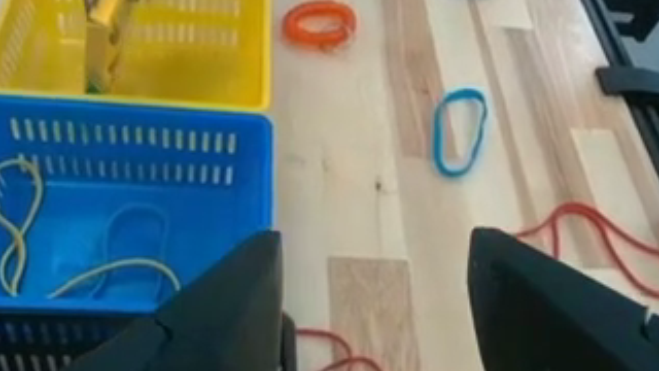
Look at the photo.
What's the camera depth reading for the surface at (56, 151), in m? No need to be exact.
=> That's 0.36 meters.
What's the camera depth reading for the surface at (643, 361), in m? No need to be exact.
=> That's 0.07 meters.
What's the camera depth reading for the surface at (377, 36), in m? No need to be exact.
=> That's 0.49 meters.
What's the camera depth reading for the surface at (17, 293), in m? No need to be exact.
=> That's 0.33 meters.
